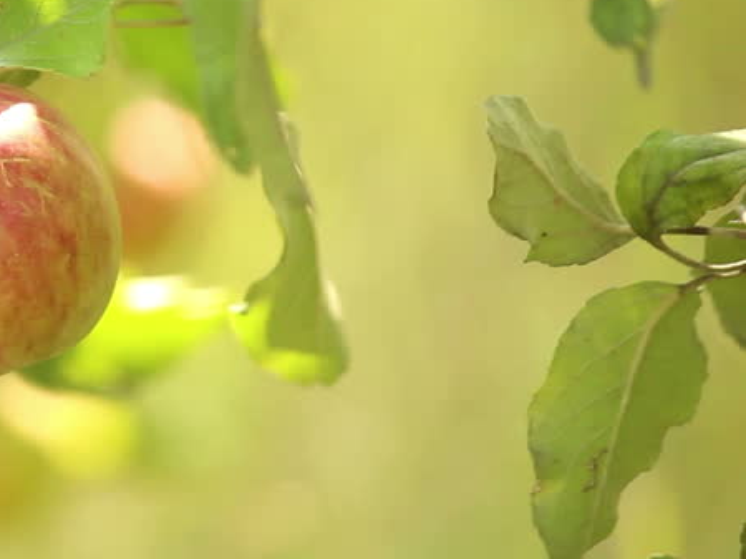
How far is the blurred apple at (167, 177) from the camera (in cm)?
293.5
